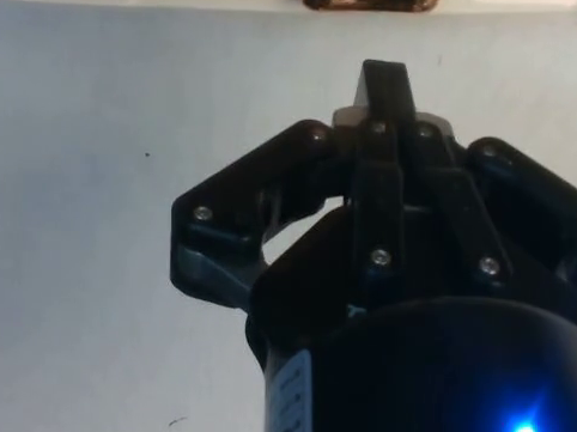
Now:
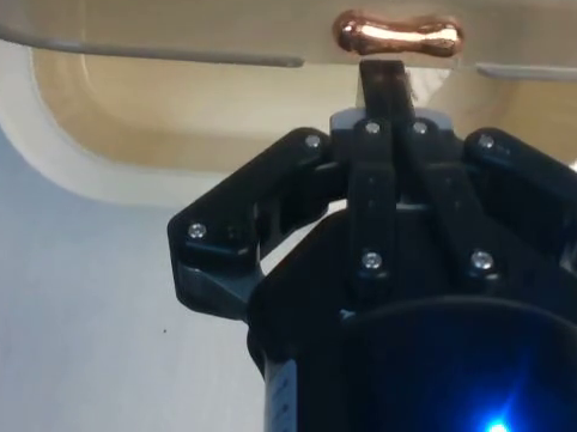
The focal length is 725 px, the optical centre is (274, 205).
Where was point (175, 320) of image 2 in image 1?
[157, 141]
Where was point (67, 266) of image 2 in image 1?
[8, 74]
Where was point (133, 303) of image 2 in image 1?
[101, 121]
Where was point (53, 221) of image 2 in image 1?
out of view
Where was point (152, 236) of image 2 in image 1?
[116, 32]
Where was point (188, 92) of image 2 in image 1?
out of view
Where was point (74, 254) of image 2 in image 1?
[15, 58]
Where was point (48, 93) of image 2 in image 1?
out of view
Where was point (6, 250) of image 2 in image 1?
out of view
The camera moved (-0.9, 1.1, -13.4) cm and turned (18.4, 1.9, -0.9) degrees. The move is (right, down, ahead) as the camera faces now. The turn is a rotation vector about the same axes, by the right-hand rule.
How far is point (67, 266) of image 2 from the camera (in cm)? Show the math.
Match in image 1: (8, 74)
Lens distortion: small
Corrected for the turn = (8, 74) rotated by (-18.4, -1.9, 0.9) degrees = (-18, 304)
Parallax in x = -18 - 67 = -85 px
Pixels from centre = -18 - 274 = -292 px
Depth = (focal length * move right - pixels from centre * move ahead) / parallax = (725 * (-0.9) - (-292) * (-13.4)) / (-85) = (-652.5 - 3912.8) / (-85) = -4565.3 / (-85) = 53.7 cm
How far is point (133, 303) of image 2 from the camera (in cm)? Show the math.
Match in image 1: (101, 121)
Lens distortion: small
Corrected for the turn = (101, 121) rotated by (-18.4, -1.9, 0.9) degrees = (72, 354)
Parallax in x = 72 - 133 = -61 px
Pixels from centre = 72 - 274 = -202 px
Depth = (focal length * move right - pixels from centre * move ahead) / parallax = (725 * (-0.9) - (-202) * (-13.4)) / (-61) = (-652.5 - 2706.8) / (-61) = -3359.3 / (-61) = 55.1 cm
